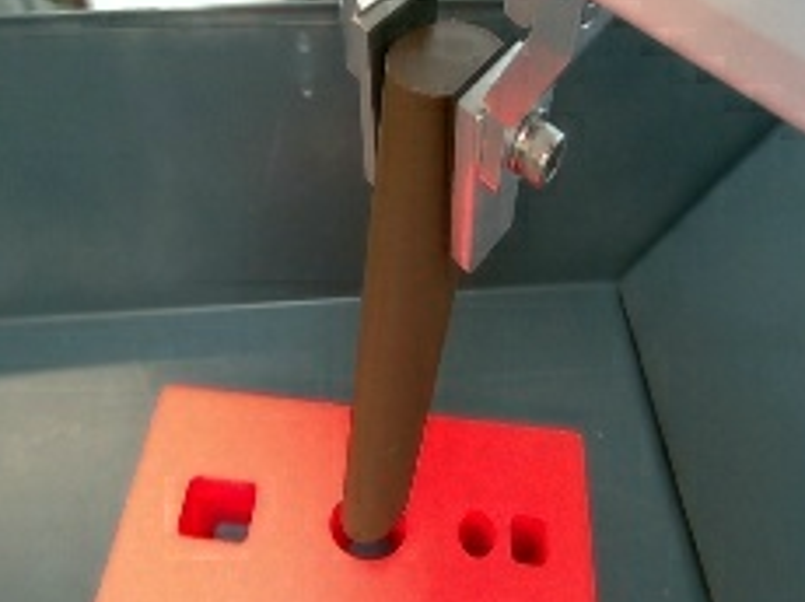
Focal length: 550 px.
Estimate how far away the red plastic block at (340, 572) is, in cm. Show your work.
Real size ≈ 23.0 cm
Endpoints: (106, 572), (593, 572)
Size in the image = 593 − 106 = 487 px
Distance = focal length × real size / size in the image = 550 × 23.0 / 487 = 26.0 cm
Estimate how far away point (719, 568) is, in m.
0.296
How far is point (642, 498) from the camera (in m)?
0.328
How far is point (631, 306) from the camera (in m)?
0.382
